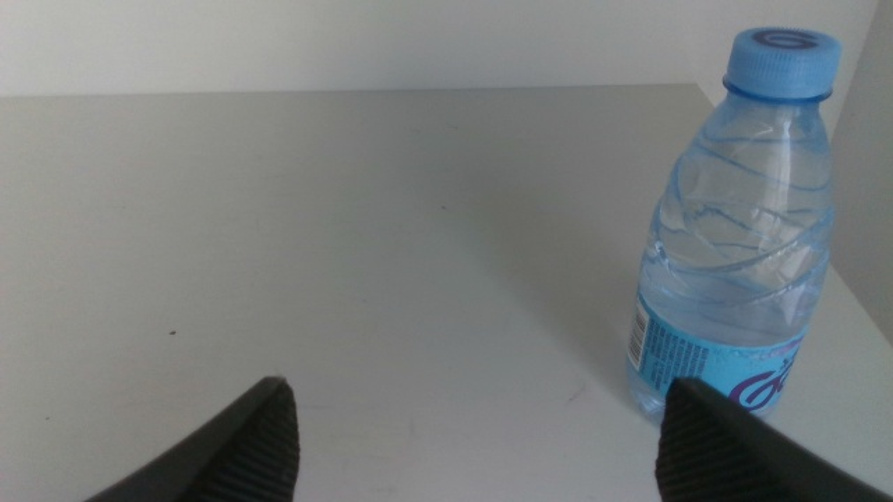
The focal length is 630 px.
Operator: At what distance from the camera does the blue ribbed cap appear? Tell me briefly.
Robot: Around 7.5 inches.
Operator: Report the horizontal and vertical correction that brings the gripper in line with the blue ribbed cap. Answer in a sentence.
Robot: Move 3.7 inches to the right and 2.3 inches up to align with the blue ribbed cap.
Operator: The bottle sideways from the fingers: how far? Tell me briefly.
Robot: About 3.6 inches to the right, I think.
